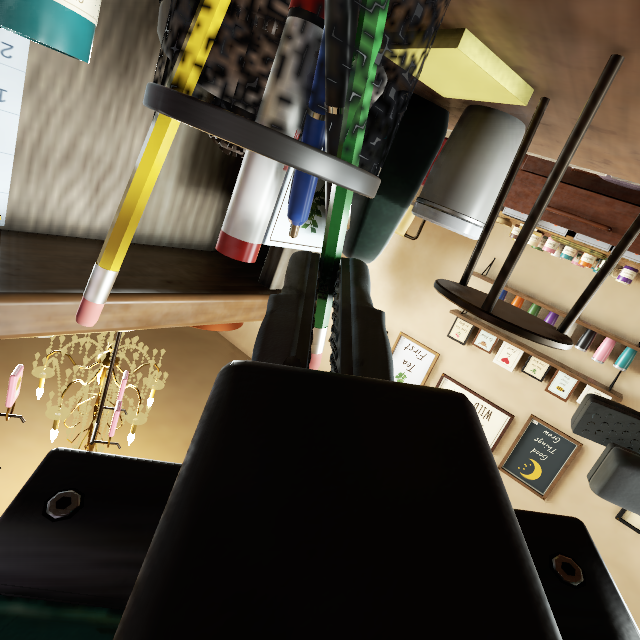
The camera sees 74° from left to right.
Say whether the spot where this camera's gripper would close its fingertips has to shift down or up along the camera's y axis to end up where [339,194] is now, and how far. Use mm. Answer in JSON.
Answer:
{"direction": "up", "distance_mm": 24}

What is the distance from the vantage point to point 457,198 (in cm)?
36.1

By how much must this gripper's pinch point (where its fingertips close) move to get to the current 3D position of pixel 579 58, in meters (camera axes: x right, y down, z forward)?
(0.126, -0.112, 0.044)

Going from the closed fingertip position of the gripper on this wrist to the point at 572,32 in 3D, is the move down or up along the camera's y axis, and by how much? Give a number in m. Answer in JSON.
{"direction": "up", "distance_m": 0.111}

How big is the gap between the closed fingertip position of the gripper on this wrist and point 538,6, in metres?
0.149

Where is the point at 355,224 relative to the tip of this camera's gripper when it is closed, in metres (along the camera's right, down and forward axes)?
(0.034, -0.081, 0.274)

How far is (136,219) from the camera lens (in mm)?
142

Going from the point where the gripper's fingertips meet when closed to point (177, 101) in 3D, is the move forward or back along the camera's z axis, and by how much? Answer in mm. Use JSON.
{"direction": "back", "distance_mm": 55}

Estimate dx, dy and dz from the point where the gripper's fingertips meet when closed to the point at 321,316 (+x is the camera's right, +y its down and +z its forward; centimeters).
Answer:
(-0.2, 1.7, 0.2)

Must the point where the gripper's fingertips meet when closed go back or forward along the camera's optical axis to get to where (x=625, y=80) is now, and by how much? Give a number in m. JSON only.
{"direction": "forward", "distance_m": 0.047}

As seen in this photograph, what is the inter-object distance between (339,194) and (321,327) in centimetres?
5.4

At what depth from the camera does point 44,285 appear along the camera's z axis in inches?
13.72

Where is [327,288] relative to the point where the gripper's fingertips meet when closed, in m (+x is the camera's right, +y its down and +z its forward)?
(0.000, 0.006, -0.005)

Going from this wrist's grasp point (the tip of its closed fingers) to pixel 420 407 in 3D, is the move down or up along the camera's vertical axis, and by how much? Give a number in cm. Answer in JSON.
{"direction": "down", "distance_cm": 2.8}

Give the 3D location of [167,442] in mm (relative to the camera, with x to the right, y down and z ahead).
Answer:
(-1072, 861, 2988)

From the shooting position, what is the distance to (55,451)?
0.201ft

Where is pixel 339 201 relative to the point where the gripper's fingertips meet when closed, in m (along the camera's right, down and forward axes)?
(0.004, -0.022, -0.022)

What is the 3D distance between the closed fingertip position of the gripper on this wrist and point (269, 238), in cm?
31.7
